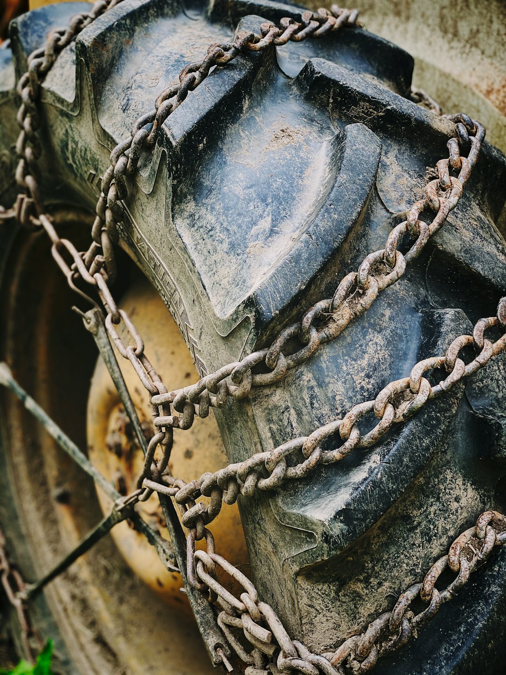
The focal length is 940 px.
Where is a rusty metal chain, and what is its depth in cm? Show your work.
Pixel: (343, 296)
Opposite edges: (179, 428), (484, 136)
Size in the image = sqrt((484 - 179)**2 + (428 - 136)**2) = 422 px
Actual size ~ 38.1 cm
Depth = focal length * actual size / size in the image = 940 * 38.1 / 422 = 84.9 cm
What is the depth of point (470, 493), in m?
0.871
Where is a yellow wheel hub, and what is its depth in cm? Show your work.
Pixel: (130, 458)
Opposite edges: (133, 288), (179, 603)
Size in the image = sqrt((179 - 133)**2 + (603 - 288)**2) = 318 px
Actual size ~ 39.2 cm
Depth = focal length * actual size / size in the image = 940 * 39.2 / 318 = 115.9 cm
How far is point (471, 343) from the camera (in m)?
0.855
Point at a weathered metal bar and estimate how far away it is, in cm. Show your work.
Pixel: (167, 505)
Opposite edges: (91, 311), (223, 661)
Size in the image = sqrt((223 - 91)**2 + (661 - 311)**2) = 374 px
Actual size ~ 38.4 cm
Depth = focal length * actual size / size in the image = 940 * 38.4 / 374 = 96.5 cm
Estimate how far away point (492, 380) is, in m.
0.878
